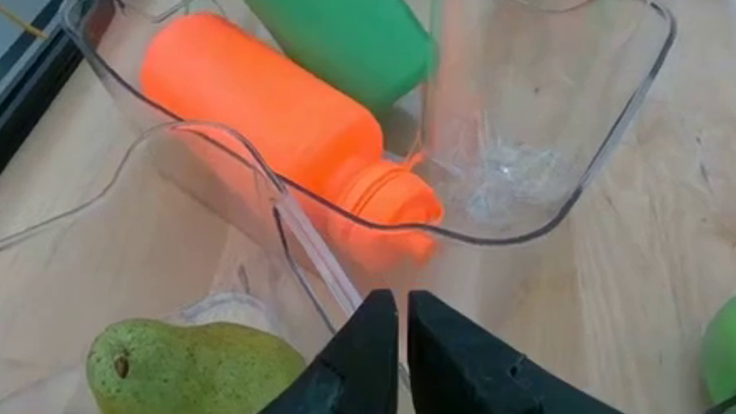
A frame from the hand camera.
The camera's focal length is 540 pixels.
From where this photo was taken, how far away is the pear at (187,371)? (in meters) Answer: 0.164 m.
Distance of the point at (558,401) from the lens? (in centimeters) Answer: 6.4 cm.
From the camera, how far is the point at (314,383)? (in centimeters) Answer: 6.8 cm.
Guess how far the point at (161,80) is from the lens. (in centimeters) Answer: 28.9 cm.
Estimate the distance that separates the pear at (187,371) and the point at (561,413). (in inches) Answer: 5.2 in.
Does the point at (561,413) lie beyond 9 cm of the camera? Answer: No.
